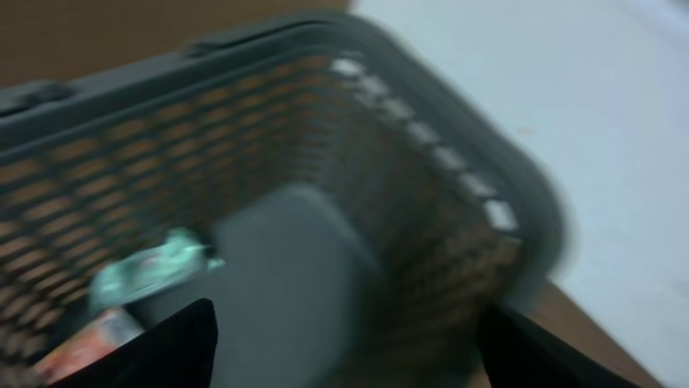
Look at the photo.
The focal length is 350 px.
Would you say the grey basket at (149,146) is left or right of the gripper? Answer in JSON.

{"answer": "left"}

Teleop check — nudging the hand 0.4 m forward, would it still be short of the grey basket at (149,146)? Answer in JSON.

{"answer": false}

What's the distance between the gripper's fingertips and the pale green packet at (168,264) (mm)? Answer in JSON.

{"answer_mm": 339}

